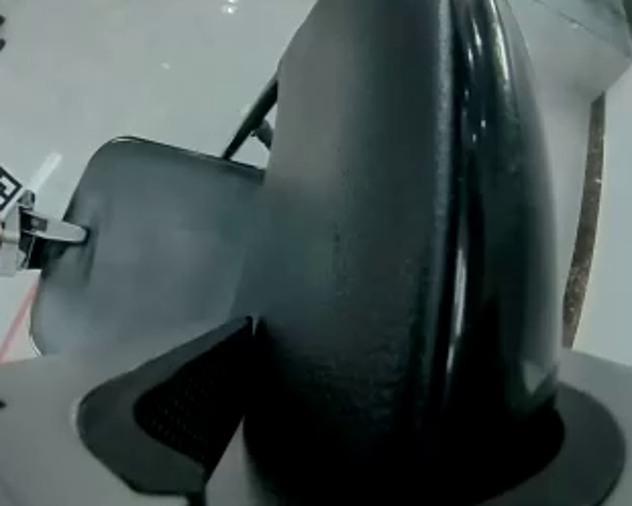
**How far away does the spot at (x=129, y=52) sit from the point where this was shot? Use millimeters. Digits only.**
1006

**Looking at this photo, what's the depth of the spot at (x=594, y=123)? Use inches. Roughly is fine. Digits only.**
33

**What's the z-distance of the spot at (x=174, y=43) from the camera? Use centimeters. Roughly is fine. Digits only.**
100

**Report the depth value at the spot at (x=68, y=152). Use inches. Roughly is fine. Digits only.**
37

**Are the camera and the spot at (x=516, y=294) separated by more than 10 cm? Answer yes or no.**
No

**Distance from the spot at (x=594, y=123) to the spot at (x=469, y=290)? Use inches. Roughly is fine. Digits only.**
53

